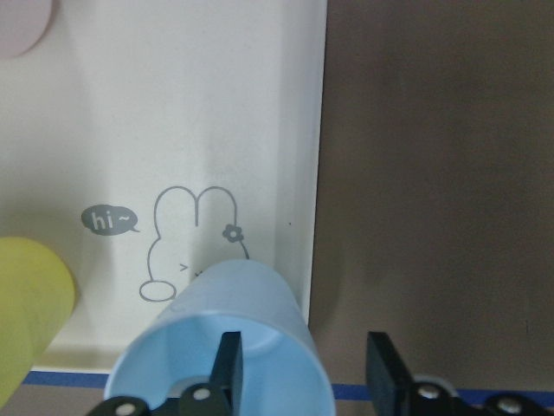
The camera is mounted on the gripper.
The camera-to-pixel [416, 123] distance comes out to 20cm.
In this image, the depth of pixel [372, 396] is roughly 15cm.
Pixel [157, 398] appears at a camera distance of 16cm.
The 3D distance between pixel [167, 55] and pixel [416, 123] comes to 12cm.
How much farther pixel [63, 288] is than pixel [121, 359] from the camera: 7cm.
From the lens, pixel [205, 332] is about 22cm away.
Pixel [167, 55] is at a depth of 19cm.
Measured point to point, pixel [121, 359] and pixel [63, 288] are 9cm apart.
